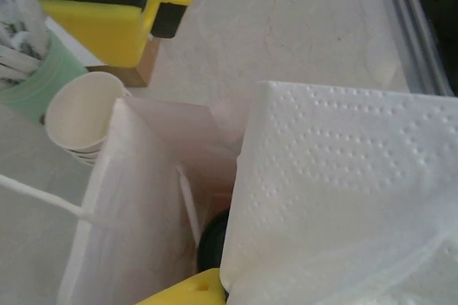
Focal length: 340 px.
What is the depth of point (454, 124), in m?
0.05
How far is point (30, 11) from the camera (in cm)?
35.1
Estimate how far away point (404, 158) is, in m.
0.06
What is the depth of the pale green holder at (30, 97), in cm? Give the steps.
Physical span ≈ 9.8 cm
Edge pixels: (11, 109), (71, 53)
Span in the image = √((71 - 11)² + (109 - 53)²) = 82 px
Distance from the camera = focal length · physical span / span in the image = 340 · 9.8 / 82 = 40.6 cm
